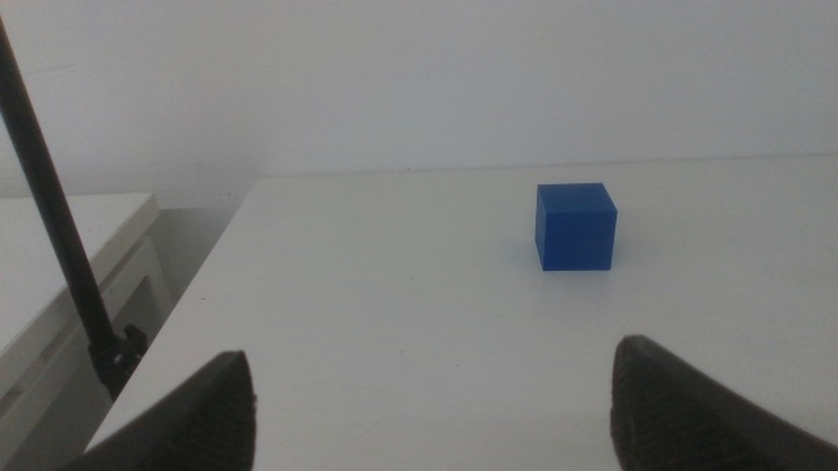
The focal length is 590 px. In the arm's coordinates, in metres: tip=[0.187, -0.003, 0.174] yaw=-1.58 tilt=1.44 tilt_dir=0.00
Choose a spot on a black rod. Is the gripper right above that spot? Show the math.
Black rod: at (59, 215)
Going straight down, the gripper lands: below the image
Error right in the image ~ -0.260 m
Error up in the image ~ 0.285 m
Image right, in the arm's axes = (cos(yaw), sin(yaw)) = (cos(-1.58), sin(-1.58)) = (-0.009, -1.000)
Image up, in the arm's axes = (-sin(yaw), cos(yaw)) = (1.000, -0.009)
Move = error right * image right + error up * image up = -0.260 * (-0.009, -1.000) + 0.285 * (1.000, -0.009) = (0.287, 0.257) m
Target = tip + move = (0.187, -0.003) + (0.287, 0.257) = (0.474, 0.254) m
Length of the move = sqrt(0.287**2 + 0.257**2) = 0.385 m
Lined up (within 0.02 m)? 0.385 >= 0.02, so no
